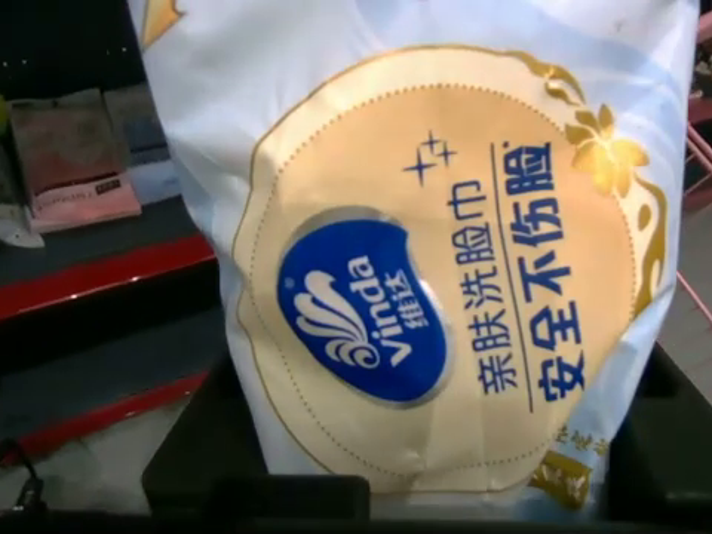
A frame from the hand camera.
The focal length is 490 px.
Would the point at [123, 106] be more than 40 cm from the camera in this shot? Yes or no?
Yes.

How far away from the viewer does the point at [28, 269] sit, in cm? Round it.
63

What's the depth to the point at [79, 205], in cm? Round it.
64

